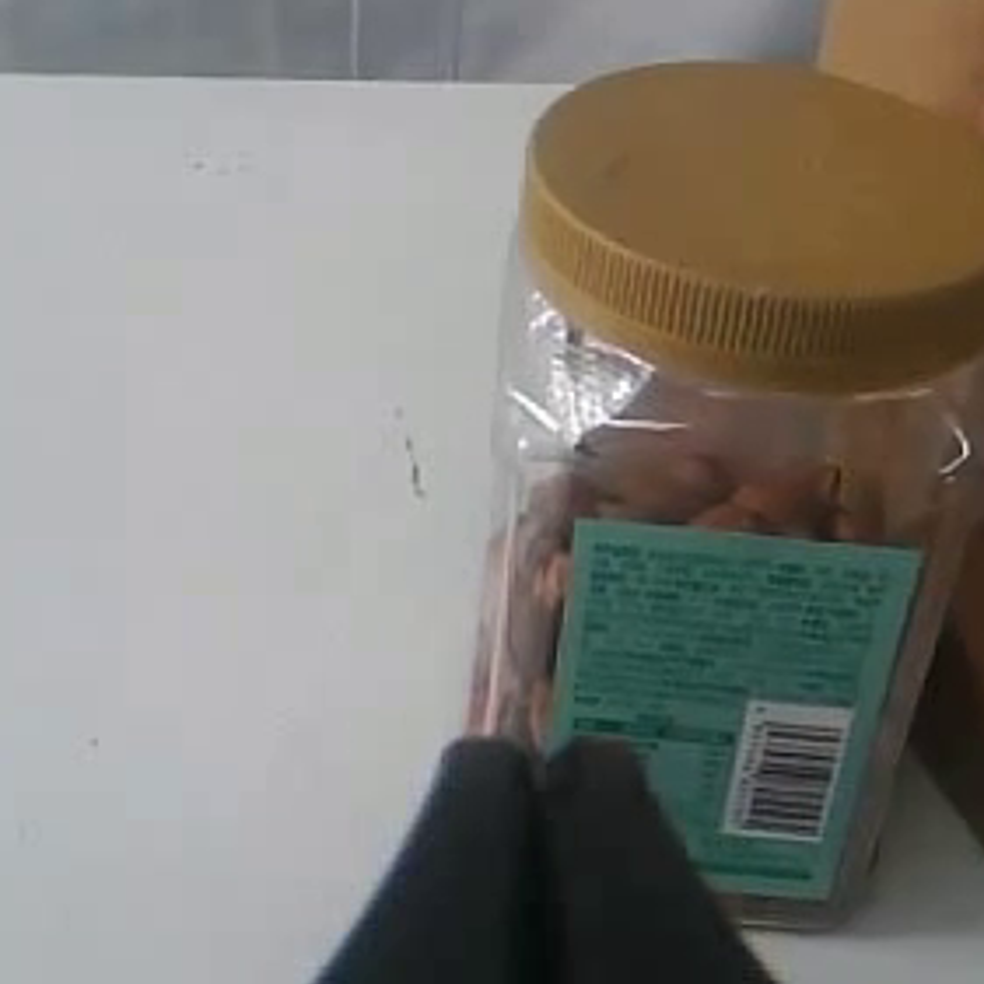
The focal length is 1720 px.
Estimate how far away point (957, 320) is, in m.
0.263
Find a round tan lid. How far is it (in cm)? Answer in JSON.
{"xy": [747, 222], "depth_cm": 26.9}
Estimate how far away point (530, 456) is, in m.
0.298
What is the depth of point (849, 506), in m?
0.286
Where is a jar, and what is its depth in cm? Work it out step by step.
Pixel: (747, 411)
Endpoints: (497, 469), (982, 513)
Span in the image = sqrt((982 - 497)^2 + (513 - 469)^2) = 487 px
Actual span: about 8.4 cm
Depth = focal length * actual span / span in the image = 1720 * 8.4 / 487 = 29.7 cm
